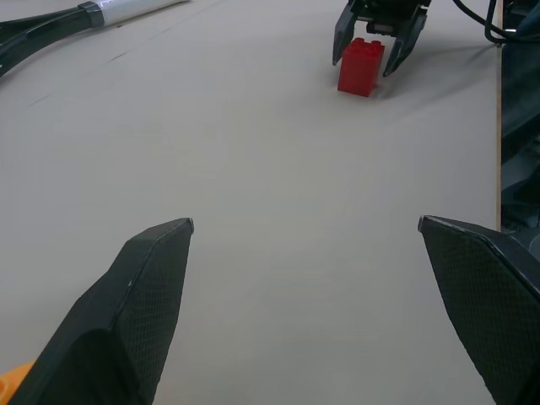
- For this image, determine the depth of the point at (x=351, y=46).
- 292 mm
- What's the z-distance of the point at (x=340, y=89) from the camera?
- 304 mm
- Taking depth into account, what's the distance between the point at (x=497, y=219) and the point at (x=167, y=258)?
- 202 mm
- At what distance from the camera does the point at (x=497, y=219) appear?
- 199 mm
